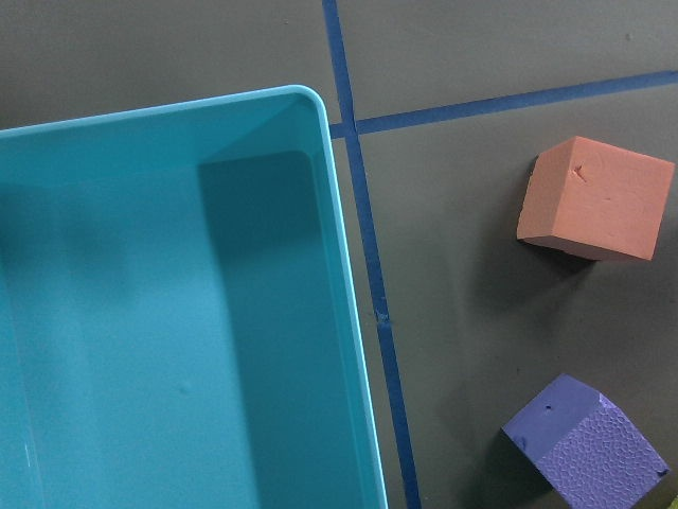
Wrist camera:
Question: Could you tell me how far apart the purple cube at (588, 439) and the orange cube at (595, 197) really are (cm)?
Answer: roughly 14.7 cm

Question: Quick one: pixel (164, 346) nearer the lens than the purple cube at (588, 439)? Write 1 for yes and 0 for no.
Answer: 0

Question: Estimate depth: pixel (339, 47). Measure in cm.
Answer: roughly 34.6 cm

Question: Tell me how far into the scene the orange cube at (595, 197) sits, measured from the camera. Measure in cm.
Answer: roughly 29.8 cm

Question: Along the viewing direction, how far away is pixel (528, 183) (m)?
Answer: roughly 0.350 m

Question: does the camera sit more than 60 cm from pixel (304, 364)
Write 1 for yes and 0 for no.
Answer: 0

